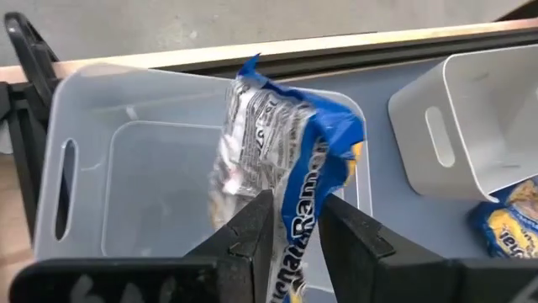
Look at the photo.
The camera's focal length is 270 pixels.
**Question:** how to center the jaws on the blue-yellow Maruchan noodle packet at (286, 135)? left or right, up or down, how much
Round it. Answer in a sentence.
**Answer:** Depth aside, aligning with the blue-yellow Maruchan noodle packet at (286, 135) needs a move of 0cm to the left and 3cm up.

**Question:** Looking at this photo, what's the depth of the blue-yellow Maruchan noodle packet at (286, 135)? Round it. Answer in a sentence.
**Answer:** From the viewpoint of this photo, the blue-yellow Maruchan noodle packet at (286, 135) is 10cm away.

